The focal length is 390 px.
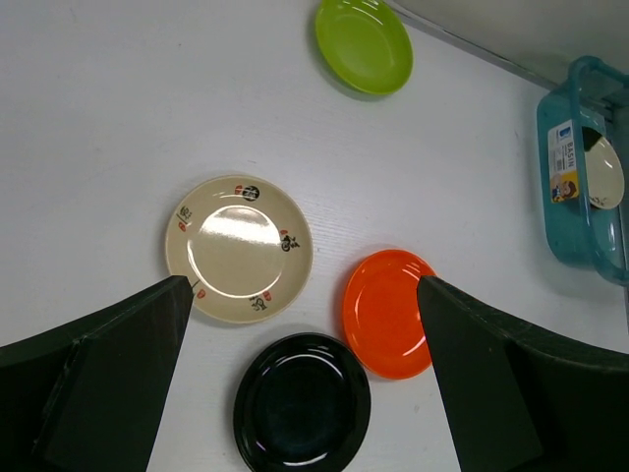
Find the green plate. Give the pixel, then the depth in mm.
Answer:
[364,43], 515 mm

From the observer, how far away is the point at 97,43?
0.376m

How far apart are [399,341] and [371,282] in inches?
3.08

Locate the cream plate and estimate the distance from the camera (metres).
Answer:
(240, 249), 0.398 metres

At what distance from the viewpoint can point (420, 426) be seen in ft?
1.491

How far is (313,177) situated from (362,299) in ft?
0.502

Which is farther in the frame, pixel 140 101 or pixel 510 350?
pixel 140 101

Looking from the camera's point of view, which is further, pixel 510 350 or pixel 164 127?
pixel 164 127

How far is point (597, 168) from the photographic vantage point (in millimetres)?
669

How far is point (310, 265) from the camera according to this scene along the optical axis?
1.367 ft

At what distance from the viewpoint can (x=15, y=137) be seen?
0.334 m

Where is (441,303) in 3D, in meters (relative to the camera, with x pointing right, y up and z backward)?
(0.041, -0.020, -0.126)

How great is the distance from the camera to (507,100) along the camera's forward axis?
63.3 centimetres

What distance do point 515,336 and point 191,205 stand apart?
1.120 feet

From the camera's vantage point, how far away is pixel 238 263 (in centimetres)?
39.5

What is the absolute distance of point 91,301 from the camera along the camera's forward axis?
0.337 m

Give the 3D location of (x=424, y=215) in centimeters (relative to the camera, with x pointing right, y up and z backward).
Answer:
(14.2, 3.4, -51.3)

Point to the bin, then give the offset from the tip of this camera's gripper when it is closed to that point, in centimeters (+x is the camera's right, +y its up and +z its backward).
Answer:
[580, 188], offset (38.5, 9.3, -39.9)

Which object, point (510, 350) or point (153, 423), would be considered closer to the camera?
point (510, 350)

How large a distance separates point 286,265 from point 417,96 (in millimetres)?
320
